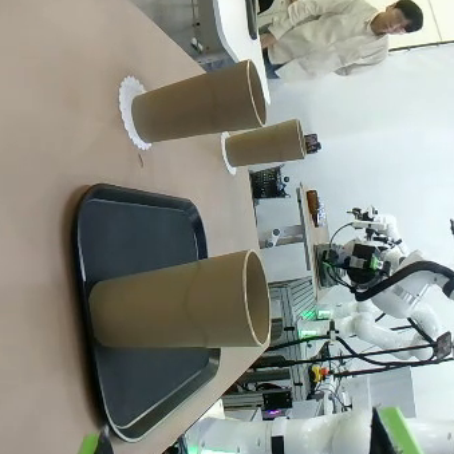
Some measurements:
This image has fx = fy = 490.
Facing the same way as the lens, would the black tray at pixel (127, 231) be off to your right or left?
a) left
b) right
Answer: a
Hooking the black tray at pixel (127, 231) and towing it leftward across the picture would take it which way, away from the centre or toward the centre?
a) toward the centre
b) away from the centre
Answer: b
